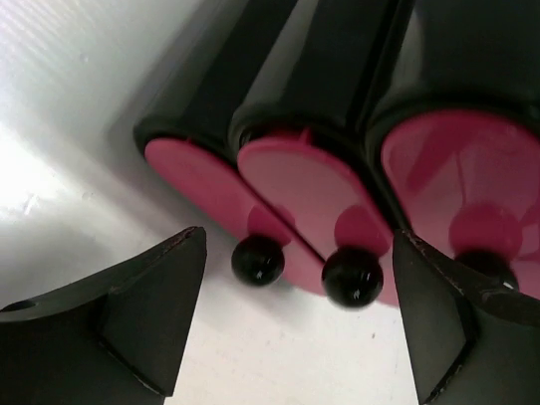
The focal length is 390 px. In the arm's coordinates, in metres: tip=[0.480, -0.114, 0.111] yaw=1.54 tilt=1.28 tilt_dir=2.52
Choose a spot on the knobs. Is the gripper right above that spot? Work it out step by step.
Knobs: at (352, 277)
Where the gripper would land: (134, 228)
Gap right in the image ≈ 0.044 m
Gap up in the image ≈ -0.023 m
Image right, in the arm's axes = (cos(yaw), sin(yaw)) = (cos(1.54), sin(1.54)) = (0.031, 1.000)
Image up, in the arm's axes = (-sin(yaw), cos(yaw)) = (-1.000, 0.031)
Move = gap right × image right + gap up × image up = 0.044 × (0.031, 1.000) + (-0.023) × (-1.000, 0.031) = (0.024, 0.043) m
Target = tip + move = (0.480, -0.114) + (0.024, 0.043) = (0.504, -0.071) m
Distance to move = √(0.024² + 0.043²) = 0.049 m
Lined up (within 0.02 m)? 0.049 ≥ 0.02, so no
